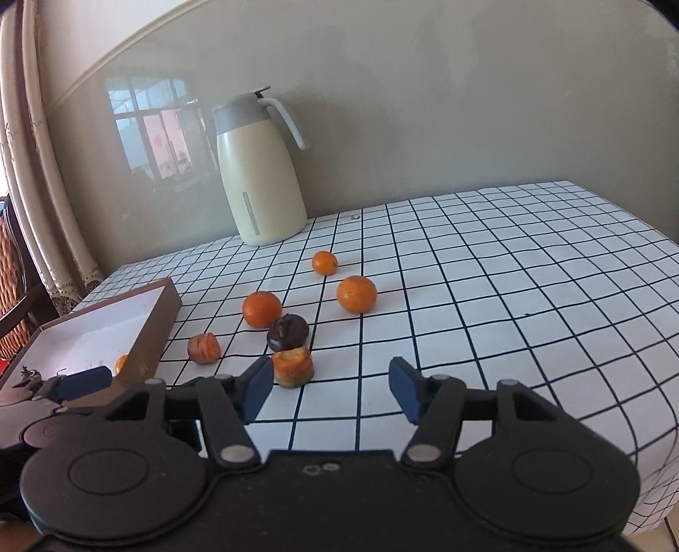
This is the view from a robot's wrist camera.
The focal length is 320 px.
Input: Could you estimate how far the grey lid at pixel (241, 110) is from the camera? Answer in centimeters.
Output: roughly 44.6 centimeters
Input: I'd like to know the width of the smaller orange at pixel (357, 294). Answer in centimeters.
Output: roughly 4.0 centimeters
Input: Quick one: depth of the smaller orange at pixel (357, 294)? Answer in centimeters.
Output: roughly 30.3 centimeters
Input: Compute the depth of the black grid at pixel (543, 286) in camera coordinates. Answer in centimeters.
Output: roughly 27.3 centimeters
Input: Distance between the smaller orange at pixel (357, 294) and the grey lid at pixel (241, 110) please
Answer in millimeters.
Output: roughly 373 millimeters
